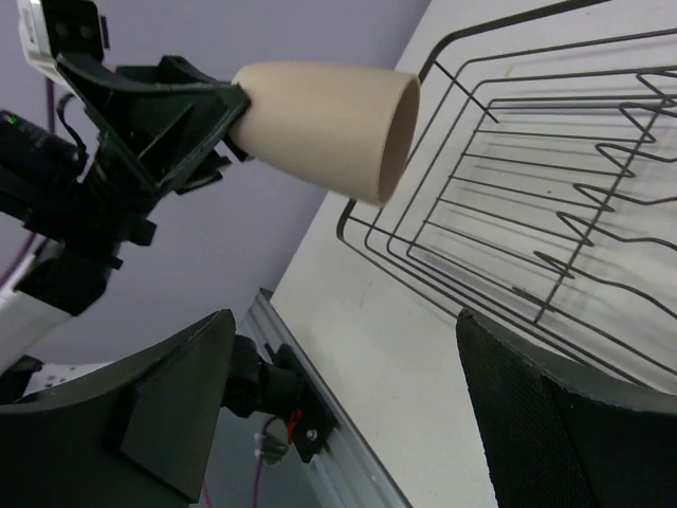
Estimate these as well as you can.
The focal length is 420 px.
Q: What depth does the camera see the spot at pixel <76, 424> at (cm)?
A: 6.2 centimeters.
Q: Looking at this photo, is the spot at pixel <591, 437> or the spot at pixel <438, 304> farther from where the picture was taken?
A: The spot at pixel <438, 304>.
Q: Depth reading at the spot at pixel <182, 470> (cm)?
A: 10.2 centimeters.
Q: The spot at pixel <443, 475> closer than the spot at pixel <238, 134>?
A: No.
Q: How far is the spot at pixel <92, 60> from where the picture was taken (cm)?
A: 25.9 centimeters.
